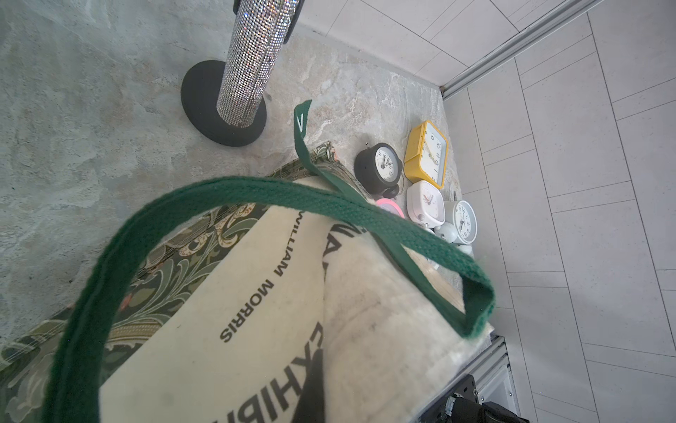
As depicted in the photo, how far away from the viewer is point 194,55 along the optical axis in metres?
0.326

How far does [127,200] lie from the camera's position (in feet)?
0.855

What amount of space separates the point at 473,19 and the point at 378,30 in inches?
8.45

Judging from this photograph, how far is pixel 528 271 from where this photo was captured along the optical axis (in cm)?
61.5

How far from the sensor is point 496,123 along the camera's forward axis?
653 mm

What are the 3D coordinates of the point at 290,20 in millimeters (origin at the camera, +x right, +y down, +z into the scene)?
(-31, -149, 187)

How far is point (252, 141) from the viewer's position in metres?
0.349

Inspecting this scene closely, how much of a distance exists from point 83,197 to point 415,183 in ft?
1.787

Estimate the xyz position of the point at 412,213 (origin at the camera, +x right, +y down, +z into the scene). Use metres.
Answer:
(0.187, -0.015, 0.534)

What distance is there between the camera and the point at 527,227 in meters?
0.609

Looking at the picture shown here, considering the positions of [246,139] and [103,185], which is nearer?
[103,185]

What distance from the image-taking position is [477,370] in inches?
22.67

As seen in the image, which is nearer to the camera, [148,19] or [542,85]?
[148,19]

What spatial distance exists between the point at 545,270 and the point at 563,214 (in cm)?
13.4

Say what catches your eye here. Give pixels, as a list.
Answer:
- cloth (255, 311)

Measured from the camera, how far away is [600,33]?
0.497m

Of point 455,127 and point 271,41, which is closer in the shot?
point 271,41

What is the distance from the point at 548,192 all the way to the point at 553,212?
4.5 cm
